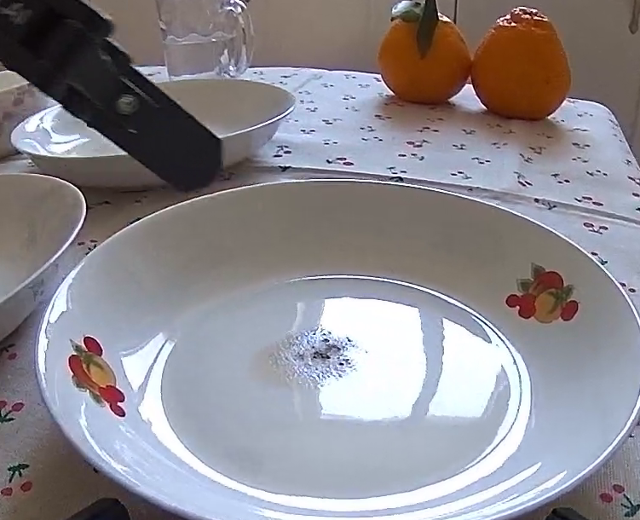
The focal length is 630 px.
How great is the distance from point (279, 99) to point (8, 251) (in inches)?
8.14

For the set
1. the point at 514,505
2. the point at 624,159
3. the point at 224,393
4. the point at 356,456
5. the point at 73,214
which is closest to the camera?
the point at 514,505

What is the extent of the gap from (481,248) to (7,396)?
0.592 feet

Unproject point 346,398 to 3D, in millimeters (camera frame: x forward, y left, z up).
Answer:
(187, -8, -41)

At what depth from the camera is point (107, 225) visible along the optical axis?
30.8cm

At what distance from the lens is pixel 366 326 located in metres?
0.218

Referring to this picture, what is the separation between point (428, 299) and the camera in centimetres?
23.3

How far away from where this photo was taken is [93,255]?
0.683ft

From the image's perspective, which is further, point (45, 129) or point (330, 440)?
point (45, 129)

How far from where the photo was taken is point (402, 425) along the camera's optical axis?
17.6cm

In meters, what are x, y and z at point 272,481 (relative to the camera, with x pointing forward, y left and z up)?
(0.159, 0.013, -0.057)

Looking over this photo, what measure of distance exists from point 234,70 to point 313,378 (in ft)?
1.422

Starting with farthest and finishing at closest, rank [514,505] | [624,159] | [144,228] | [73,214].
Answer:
[624,159], [73,214], [144,228], [514,505]

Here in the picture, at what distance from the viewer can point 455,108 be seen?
0.514 m

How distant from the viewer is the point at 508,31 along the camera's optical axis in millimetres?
462

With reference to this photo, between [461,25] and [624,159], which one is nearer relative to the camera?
[624,159]

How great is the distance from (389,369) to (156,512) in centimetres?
8.6

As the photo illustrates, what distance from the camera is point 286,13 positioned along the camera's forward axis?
125.5 centimetres

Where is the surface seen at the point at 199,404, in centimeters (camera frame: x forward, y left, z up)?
(18.8, 3.7, -4.3)

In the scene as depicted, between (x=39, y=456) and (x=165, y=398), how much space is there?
4.3cm

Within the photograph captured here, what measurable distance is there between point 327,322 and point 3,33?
14.3 centimetres

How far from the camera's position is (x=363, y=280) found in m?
0.244

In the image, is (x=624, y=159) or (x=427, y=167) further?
(x=624, y=159)
